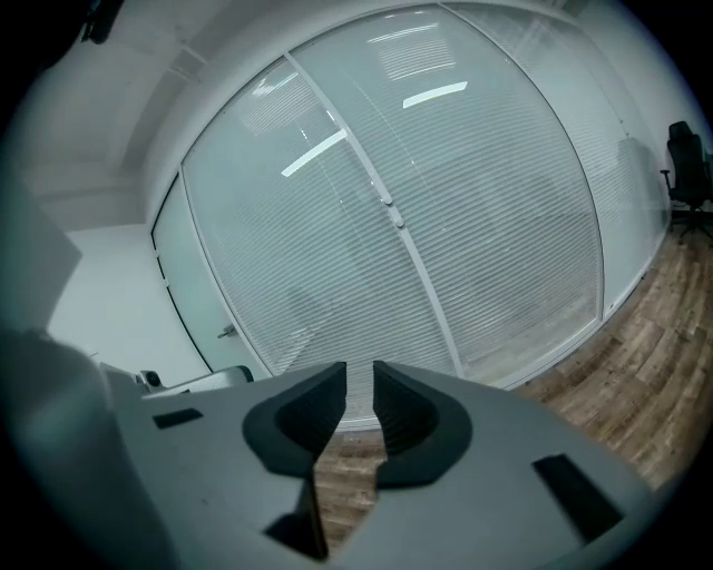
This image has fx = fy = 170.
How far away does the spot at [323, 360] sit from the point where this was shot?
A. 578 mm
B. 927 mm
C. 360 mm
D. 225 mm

B. 927 mm

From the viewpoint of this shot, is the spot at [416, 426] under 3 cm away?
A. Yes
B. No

B. No

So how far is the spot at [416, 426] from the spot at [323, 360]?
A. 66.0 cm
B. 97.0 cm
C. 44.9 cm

B. 97.0 cm

